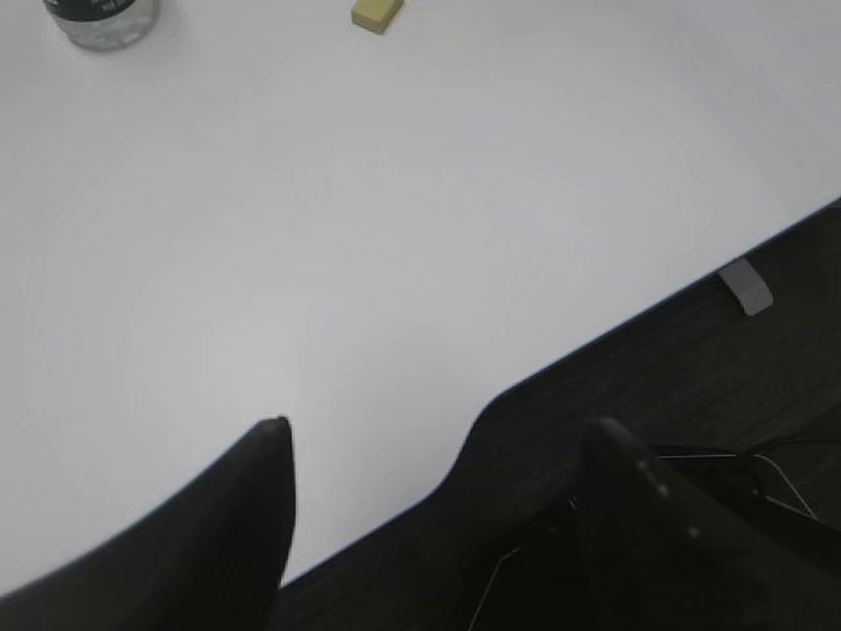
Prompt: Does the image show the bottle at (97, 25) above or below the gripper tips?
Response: In the image, the bottle at (97, 25) is above the gripper tips.

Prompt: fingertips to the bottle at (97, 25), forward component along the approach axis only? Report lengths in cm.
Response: 30.5 centimetres or so.

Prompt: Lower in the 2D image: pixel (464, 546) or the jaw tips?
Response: Pixel (464, 546) is lower in the 2D image.

